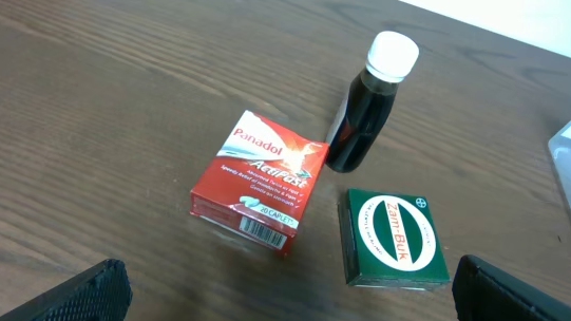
Operator: Which is nearer to us in this shot, the surface at (255, 212) or the surface at (89, 140)?
Robot: The surface at (255, 212) is closer to the camera.
Operator: Quick one: depth of the surface at (191, 98) (centimeters)?
Robot: It's about 31 cm away.
Operator: What is the distance between the camera and the surface at (8, 98) (centimeters)?
Robot: It's roughly 26 cm from the lens.
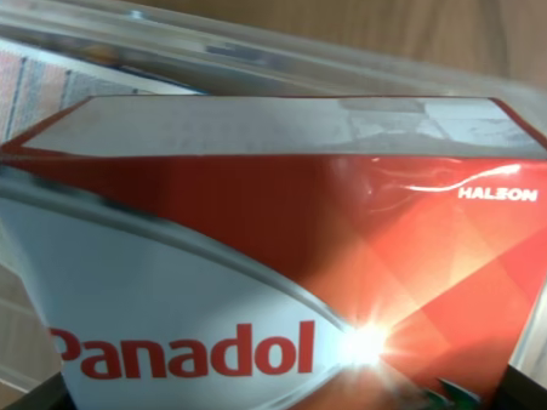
Operator: Which is nearer to us in this shot, the surface at (101, 7) or the surface at (501, 163)?
Robot: The surface at (501, 163) is closer to the camera.
Operator: Quick one: depth of the surface at (474, 330) (centimeters)?
Robot: It's about 6 cm away.
Operator: What is the distance between the camera and the surface at (480, 73) (centimeters)?
Robot: It's roughly 18 cm from the lens.
